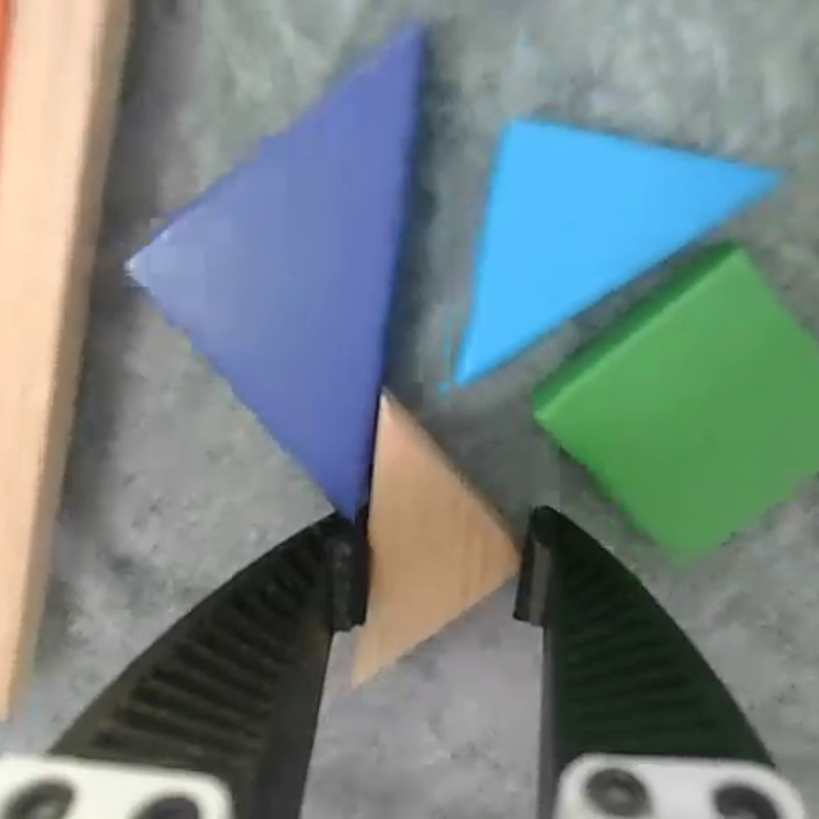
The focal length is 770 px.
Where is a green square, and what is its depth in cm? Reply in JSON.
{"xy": [705, 401], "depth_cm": 10.8}
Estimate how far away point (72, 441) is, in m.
0.117
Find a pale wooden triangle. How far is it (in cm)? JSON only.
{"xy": [427, 538], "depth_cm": 11.5}
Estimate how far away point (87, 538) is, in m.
0.123
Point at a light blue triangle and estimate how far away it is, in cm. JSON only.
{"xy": [577, 212], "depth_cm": 9.9}
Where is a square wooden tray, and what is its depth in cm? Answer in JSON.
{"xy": [50, 342], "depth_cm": 9.9}
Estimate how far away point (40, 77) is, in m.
0.089
